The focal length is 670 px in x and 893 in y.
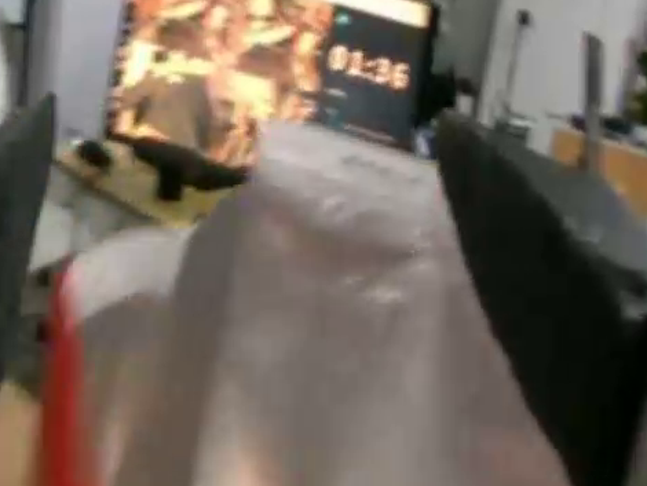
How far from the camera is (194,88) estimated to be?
130.6 cm

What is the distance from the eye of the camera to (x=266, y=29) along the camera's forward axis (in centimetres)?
132.1

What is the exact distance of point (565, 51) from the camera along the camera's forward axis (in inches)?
192.26

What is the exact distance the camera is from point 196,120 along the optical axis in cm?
130.5

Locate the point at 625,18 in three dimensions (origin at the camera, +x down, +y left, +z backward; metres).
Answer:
(-1.114, -1.934, -4.717)

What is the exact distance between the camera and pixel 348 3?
4.346ft

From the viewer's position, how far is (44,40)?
3.01m

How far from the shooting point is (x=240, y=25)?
1.32m

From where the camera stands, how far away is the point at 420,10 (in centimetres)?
132.1

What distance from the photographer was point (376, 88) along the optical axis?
1.34 metres
